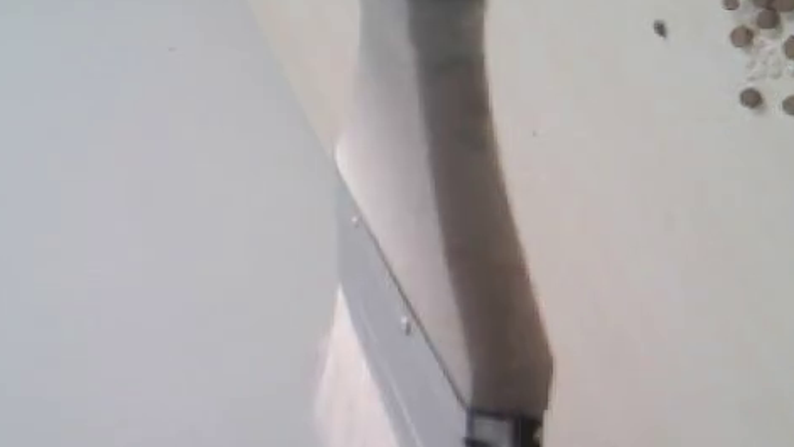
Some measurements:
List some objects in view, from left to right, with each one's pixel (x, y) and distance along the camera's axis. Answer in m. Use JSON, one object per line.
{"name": "small brown bead", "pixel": [740, 37], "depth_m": 0.308}
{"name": "small brown bead", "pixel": [751, 98], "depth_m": 0.312}
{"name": "small brown bead", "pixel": [767, 19], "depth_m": 0.297}

